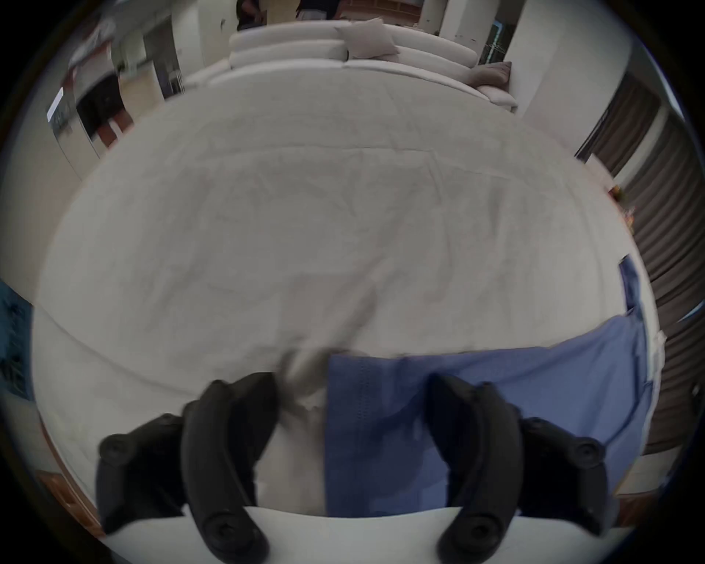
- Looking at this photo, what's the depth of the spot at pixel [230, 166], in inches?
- 6.2 inches.
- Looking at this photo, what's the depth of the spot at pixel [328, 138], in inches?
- 7.1 inches.
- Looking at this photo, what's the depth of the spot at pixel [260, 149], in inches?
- 6.6 inches.
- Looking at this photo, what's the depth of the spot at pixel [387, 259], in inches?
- 5.1 inches.
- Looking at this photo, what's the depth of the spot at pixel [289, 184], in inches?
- 5.9 inches.
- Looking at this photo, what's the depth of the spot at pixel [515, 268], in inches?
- 5.4 inches.
